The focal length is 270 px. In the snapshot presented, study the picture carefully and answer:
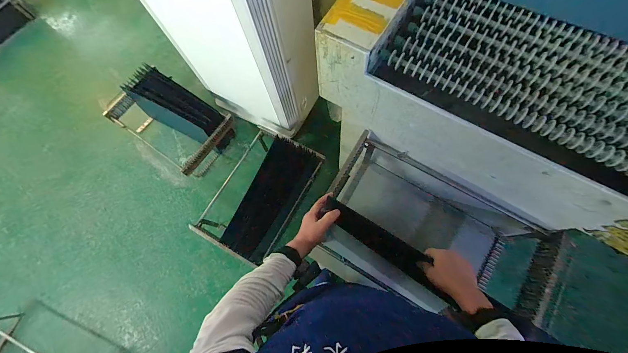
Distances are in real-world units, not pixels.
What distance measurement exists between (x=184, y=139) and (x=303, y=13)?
4.014 feet

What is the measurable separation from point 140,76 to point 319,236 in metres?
1.782

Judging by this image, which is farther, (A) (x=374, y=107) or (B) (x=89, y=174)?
(B) (x=89, y=174)

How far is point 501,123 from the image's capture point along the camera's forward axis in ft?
2.159

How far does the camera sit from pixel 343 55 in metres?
0.655

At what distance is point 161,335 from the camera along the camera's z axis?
1.496 metres

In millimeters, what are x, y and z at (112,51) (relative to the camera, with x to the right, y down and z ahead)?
(-1682, -1042, 2244)

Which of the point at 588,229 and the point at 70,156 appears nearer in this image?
the point at 588,229

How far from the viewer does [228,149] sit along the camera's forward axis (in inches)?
70.36

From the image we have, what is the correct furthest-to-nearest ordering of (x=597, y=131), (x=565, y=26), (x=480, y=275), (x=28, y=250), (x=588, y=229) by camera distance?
(x=28, y=250) > (x=480, y=275) > (x=565, y=26) > (x=588, y=229) > (x=597, y=131)

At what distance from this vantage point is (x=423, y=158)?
86.3cm

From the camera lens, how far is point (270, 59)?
106.6 cm

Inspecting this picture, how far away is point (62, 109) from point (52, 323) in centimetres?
151.5

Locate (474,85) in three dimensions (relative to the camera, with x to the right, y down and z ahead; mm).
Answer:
(399, -226, 666)

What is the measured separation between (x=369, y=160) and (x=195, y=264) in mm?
1181

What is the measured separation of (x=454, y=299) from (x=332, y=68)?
0.617 metres

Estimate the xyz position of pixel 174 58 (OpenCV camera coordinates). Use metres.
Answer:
(-1.097, -0.928, 2.117)

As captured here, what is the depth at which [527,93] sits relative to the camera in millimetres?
660

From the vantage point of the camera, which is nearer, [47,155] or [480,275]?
[480,275]

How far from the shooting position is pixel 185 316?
1.488 metres

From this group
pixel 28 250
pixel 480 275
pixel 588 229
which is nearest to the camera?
pixel 588 229

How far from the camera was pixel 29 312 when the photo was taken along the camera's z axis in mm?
1551

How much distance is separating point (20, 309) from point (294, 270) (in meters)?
2.010
